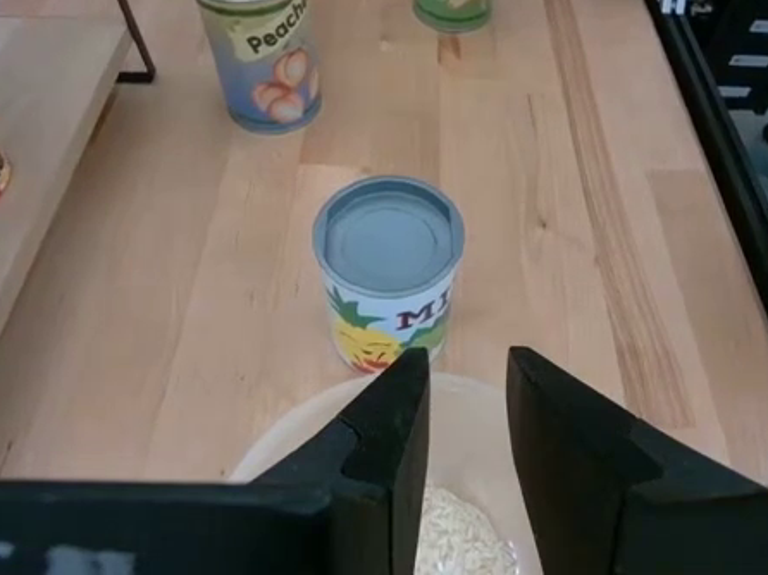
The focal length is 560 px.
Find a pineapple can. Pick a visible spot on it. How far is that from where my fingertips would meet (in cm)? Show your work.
Where the fingertips would meet: pixel (465, 368), depth ≈ 11.0 cm
Pineapple can: pixel (386, 231), depth ≈ 24.0 cm
Forward = object depth - fingertip depth = 24.0 - 11.0 = 13.0 cm
Right of the fingertips ≈ -2.2 cm
Down from the fingertips ≈ -3.6 cm
Straight-line distance = √(forward² + right² + down²) = √(13.0² + (-2.2)² + (-3.6)²) = 13.7 cm
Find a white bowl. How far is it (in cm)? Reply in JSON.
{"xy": [470, 465], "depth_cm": 26.3}
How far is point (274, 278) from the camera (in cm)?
31.9
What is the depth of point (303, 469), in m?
0.061
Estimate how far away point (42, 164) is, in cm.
30.0
